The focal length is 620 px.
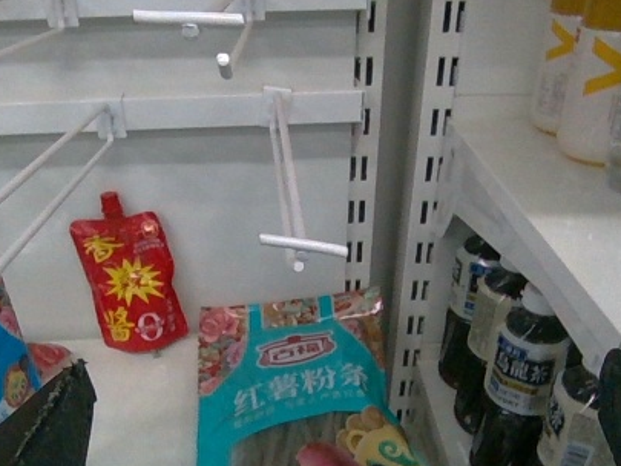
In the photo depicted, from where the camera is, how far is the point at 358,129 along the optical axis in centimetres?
61.0

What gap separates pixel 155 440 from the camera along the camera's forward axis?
54.9 cm

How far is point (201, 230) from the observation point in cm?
63.4

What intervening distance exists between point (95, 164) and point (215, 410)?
0.258 m

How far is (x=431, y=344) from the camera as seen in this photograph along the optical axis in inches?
29.09

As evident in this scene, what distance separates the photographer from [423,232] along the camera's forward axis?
26.23 inches

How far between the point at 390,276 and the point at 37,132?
40.5 centimetres

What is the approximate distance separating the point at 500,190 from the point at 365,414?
0.213 metres

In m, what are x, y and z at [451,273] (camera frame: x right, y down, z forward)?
(0.155, 0.046, 0.690)

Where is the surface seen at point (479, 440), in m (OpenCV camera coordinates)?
(0.157, 0.195, 0.575)

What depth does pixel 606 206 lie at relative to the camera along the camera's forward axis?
430mm

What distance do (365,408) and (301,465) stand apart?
8.0 cm

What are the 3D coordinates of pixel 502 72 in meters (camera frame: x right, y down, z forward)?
(0.178, -0.149, 0.588)

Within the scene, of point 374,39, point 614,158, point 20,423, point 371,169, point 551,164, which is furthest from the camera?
point 371,169

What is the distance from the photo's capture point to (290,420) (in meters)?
0.517

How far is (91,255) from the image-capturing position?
2.021ft

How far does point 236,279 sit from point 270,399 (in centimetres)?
16.2

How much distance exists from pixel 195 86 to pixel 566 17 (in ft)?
1.022

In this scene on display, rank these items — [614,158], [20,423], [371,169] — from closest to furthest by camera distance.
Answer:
[20,423] < [614,158] < [371,169]

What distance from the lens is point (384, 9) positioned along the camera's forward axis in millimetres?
560

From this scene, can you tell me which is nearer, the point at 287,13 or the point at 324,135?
the point at 287,13

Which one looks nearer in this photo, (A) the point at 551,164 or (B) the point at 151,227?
(A) the point at 551,164

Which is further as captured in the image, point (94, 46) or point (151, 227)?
point (151, 227)
